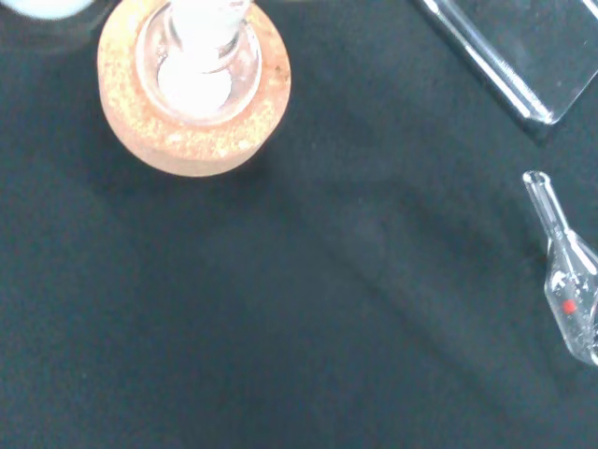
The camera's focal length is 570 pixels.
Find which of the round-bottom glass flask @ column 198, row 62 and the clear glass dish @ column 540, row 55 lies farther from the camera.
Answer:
the clear glass dish
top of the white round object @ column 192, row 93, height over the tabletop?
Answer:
approx. 3.3 centimetres
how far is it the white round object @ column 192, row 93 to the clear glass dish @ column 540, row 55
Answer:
approx. 21.0 centimetres
